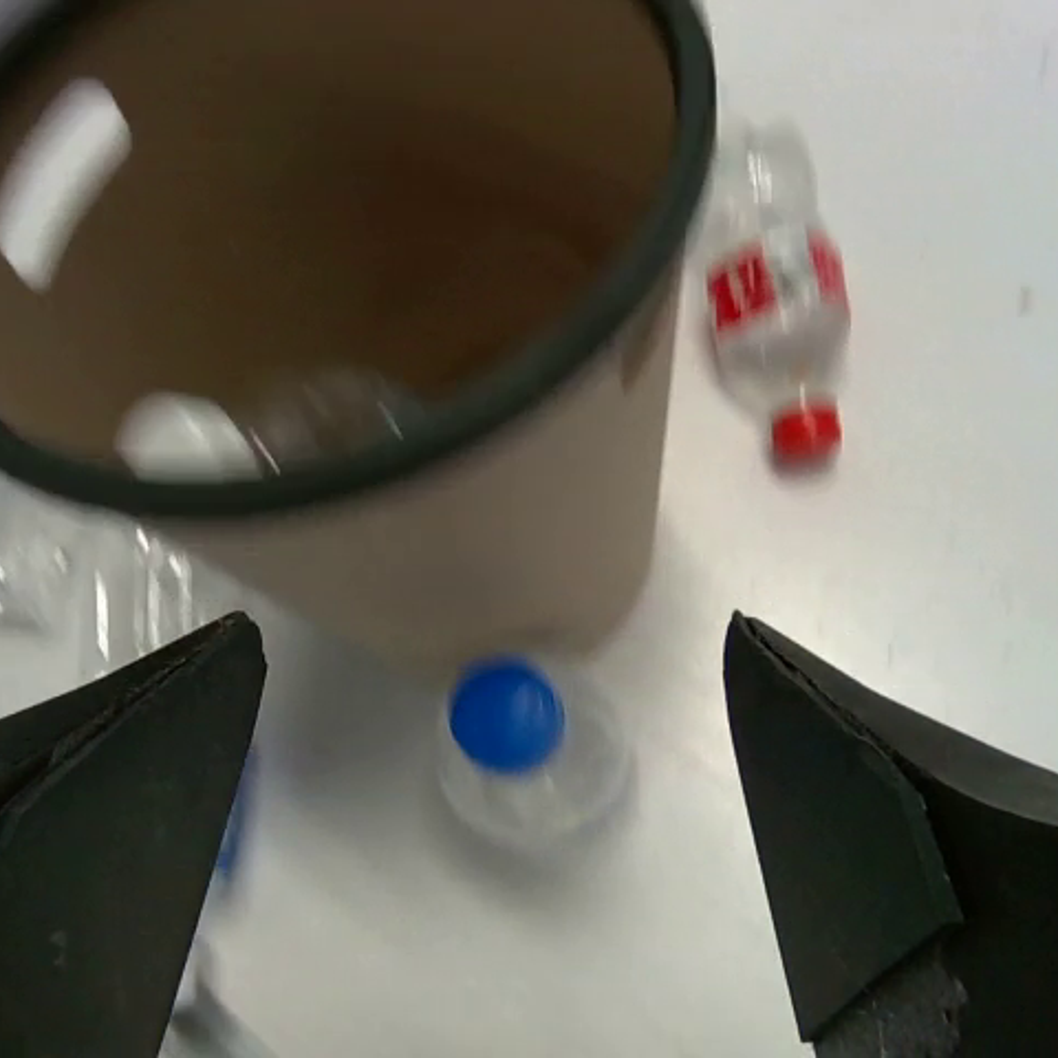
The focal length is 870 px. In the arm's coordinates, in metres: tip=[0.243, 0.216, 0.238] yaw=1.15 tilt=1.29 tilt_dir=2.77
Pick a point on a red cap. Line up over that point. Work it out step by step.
Red cap: at (803, 428)
Going straight down, the gripper lands at: (558, 731)
Gap right in the image: about 0.096 m
Gap up in the image: about 0.155 m
Image right, in the arm's axes = (cos(yaw), sin(yaw)) = (cos(1.15), sin(1.15)) = (0.408, 0.913)
Image up, in the arm's axes = (-sin(yaw), cos(yaw)) = (-0.913, 0.408)
Move = gap right * image right + gap up * image up = 0.096 * (0.408, 0.913) + 0.155 * (-0.913, 0.408) = (-0.102, 0.151) m
Target = tip + move = (0.243, 0.216) + (-0.102, 0.151) = (0.141, 0.367) m
Length of the move = sqrt((-0.102)^2 + 0.151^2) = 0.182 m
Already lined up (within 0.02 m)? 0.182 >= 0.02, so no
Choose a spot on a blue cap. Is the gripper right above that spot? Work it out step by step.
Blue cap: at (505, 710)
Going straight down, the gripper lands at: (558, 731)
Gap right in the image: about -0.013 m
Gap up in the image: about 0.004 m
Image right, in the arm's axes = (cos(yaw), sin(yaw)) = (cos(1.15), sin(1.15)) = (0.408, 0.913)
Image up, in the arm's axes = (-sin(yaw), cos(yaw)) = (-0.913, 0.408)
Move = gap right * image right + gap up * image up = -0.013 * (0.408, 0.913) + 0.004 * (-0.913, 0.408) = (-0.009, -0.010) m
Target = tip + move = (0.243, 0.216) + (-0.009, -0.010) = (0.234, 0.206) m
Length of the move = sqrt((-0.009)^2 + (-0.010)^2) = 0.013 m
Lined up (within 0.02 m)? 0.013 < 0.02, so yes
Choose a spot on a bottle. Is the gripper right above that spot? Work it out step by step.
Bottle: at (779, 307)
Going straight down, the gripper lands at: (558, 731)
Gap right in the image: about 0.088 m
Gap up in the image: about 0.204 m
Image right, in the arm's axes = (cos(yaw), sin(yaw)) = (cos(1.15), sin(1.15)) = (0.408, 0.913)
Image up, in the arm's axes = (-sin(yaw), cos(yaw)) = (-0.913, 0.408)
Move = gap right * image right + gap up * image up = 0.088 * (0.408, 0.913) + 0.204 * (-0.913, 0.408) = (-0.150, 0.164) m
Target = tip + move = (0.243, 0.216) + (-0.150, 0.164) = (0.093, 0.380) m
Length of the move = sqrt((-0.150)^2 + 0.164^2) = 0.222 m
Lined up (within 0.02 m)? 0.222 >= 0.02, so no
